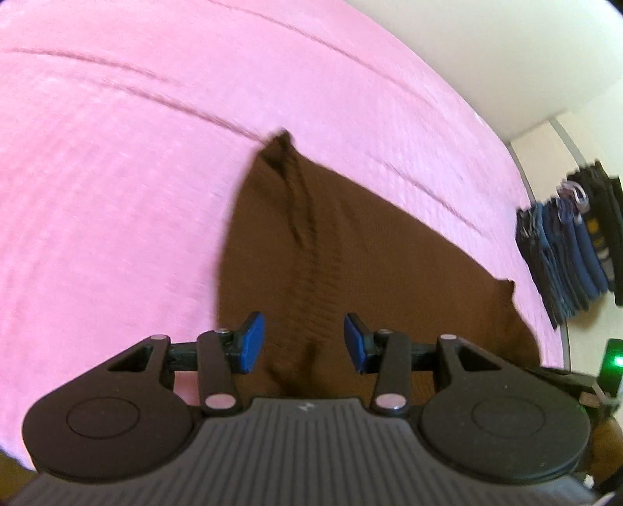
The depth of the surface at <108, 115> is 19.5 cm.
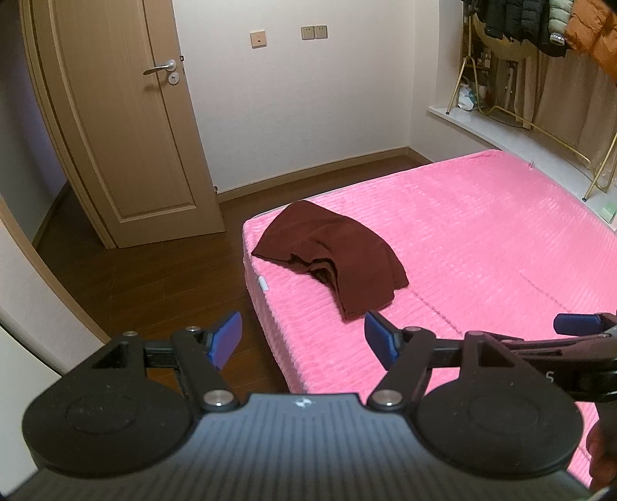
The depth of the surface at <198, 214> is 164.7 cm.
